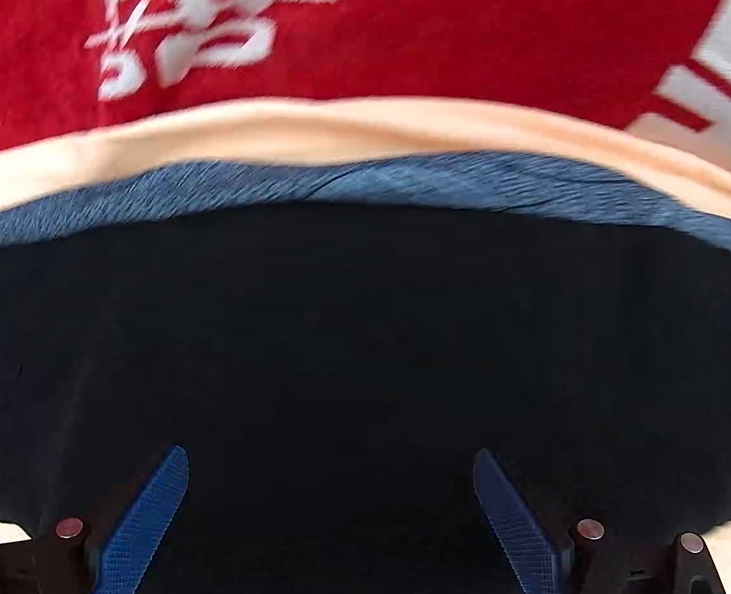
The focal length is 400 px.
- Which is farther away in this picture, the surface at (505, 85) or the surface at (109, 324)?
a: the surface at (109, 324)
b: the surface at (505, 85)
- b: the surface at (505, 85)
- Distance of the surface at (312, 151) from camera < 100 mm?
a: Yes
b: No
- b: No
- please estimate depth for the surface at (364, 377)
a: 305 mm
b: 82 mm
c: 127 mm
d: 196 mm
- c: 127 mm
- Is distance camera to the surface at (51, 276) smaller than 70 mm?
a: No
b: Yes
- a: No
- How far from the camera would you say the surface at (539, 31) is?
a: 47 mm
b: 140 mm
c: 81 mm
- b: 140 mm
